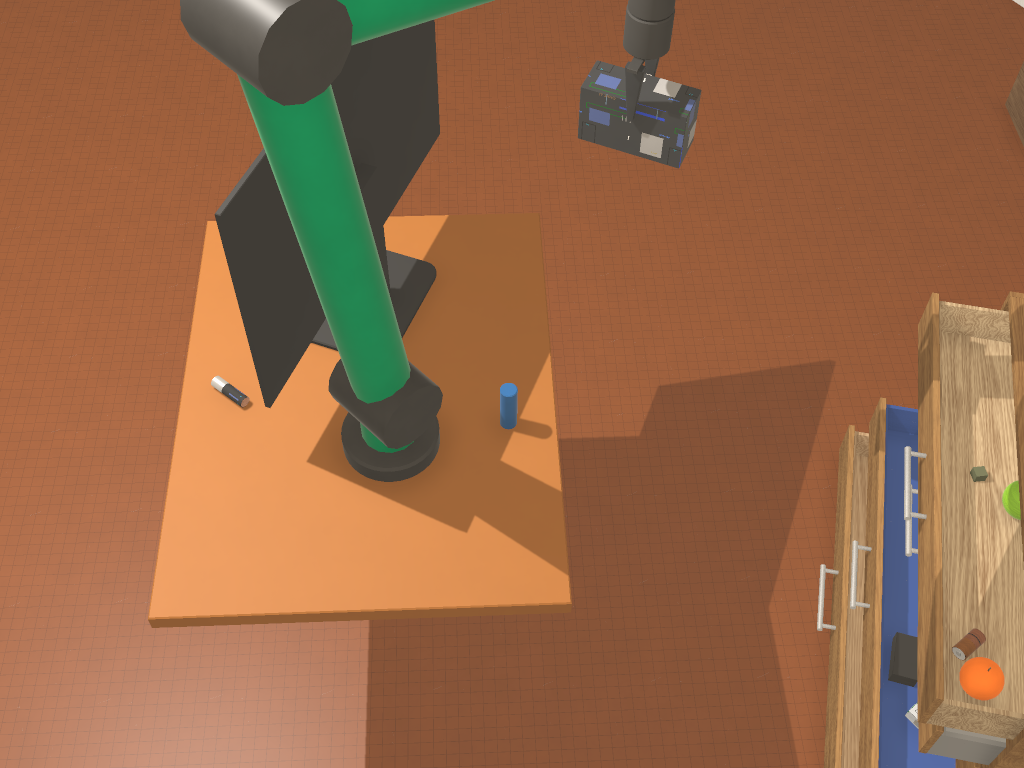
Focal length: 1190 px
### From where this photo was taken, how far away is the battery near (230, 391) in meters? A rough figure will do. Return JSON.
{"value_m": 1.8}

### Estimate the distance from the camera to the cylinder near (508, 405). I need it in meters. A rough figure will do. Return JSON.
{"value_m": 1.7}

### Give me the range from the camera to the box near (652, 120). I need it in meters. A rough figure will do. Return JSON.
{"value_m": 1.7}

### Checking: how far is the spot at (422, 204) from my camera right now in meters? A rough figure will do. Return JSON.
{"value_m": 3.1}

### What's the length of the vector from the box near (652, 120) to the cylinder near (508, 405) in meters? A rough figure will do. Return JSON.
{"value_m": 0.5}

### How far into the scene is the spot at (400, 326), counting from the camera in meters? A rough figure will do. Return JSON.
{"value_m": 1.9}

